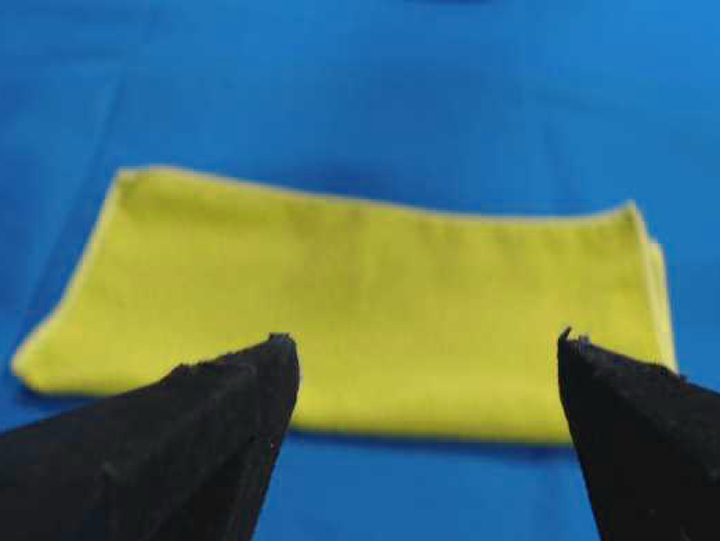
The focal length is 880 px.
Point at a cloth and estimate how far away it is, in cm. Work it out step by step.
Position in the image: (423, 317)
Edge pixels: (68, 286), (669, 333)
Span in the image = √((669 − 68)² + (333 − 286)²) = 603 px
Physical span ≈ 28.2 cm
Distance from the camera = focal length × physical span ÷ span in the image = 880 × 28.2 ÷ 603 = 41.2 cm
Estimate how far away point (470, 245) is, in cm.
43.6
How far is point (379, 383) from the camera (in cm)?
38.7
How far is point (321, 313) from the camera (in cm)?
40.9
